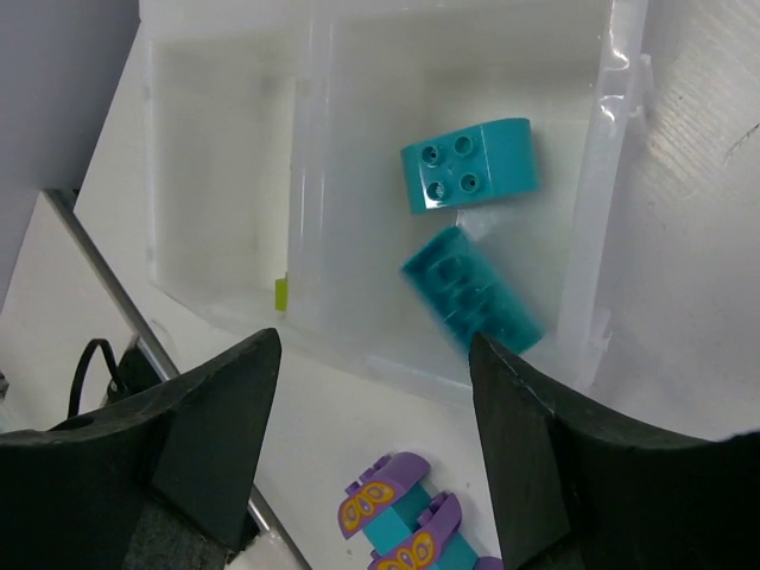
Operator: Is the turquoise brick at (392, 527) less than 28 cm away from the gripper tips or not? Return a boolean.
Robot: True
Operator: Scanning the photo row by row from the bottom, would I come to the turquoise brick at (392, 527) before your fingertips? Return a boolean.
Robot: True
